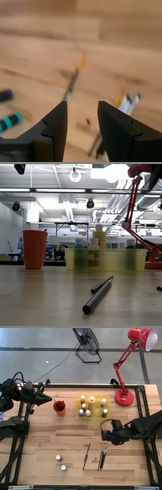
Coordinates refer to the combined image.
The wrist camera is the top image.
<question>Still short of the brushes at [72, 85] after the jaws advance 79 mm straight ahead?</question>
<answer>yep</answer>
